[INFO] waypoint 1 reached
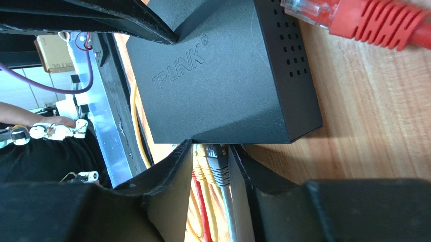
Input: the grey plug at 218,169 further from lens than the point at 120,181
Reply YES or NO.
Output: NO.
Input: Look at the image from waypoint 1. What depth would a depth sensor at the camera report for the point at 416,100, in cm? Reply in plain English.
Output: Around 6.9 cm.
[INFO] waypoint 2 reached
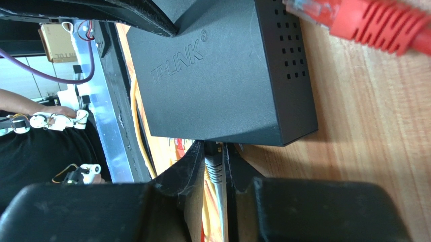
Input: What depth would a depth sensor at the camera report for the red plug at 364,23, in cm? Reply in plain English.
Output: The red plug at 364,23 sits about 6.6 cm away.
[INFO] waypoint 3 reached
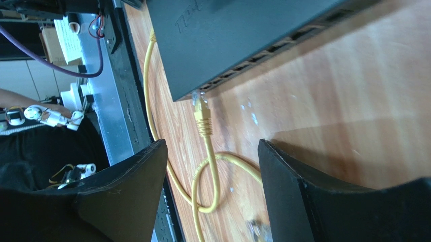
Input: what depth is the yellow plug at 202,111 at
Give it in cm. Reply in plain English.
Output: The depth is 17.8 cm.
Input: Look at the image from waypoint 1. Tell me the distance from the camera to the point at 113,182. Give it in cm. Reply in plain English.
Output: Approximately 75.0 cm.
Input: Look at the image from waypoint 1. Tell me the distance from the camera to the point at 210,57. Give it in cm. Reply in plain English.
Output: I'd say 11.0 cm.
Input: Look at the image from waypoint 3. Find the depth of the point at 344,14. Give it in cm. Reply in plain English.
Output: Roughly 9.3 cm.
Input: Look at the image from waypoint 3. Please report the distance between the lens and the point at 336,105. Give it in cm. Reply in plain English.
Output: Approximately 10.9 cm.
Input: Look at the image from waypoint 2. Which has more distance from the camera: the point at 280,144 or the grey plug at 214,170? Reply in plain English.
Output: That's the grey plug at 214,170.
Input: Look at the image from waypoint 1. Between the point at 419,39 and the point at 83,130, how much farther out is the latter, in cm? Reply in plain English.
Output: I'd say 84.1 cm.
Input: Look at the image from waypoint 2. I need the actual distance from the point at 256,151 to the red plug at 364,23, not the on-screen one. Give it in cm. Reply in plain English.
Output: I get 8.5 cm.
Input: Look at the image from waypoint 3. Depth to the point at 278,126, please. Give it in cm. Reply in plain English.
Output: About 14.1 cm from the camera.
